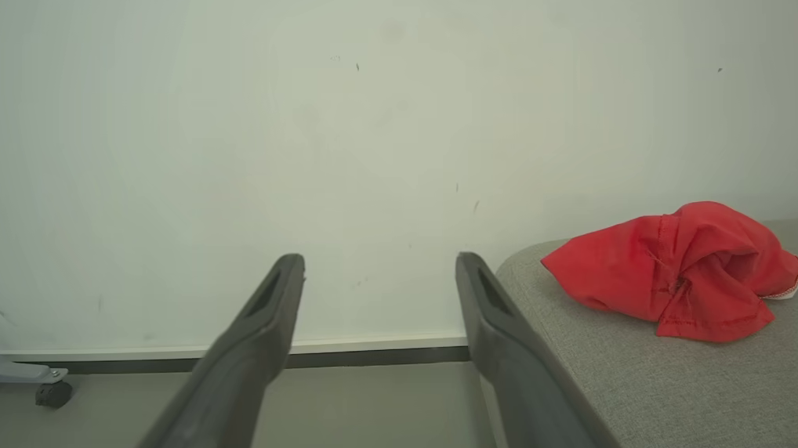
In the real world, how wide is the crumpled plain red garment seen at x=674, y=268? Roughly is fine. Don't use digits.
eleven centimetres

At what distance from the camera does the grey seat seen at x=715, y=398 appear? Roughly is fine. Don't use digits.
twenty-seven centimetres

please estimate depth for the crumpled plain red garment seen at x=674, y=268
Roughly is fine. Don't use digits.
thirty-one centimetres

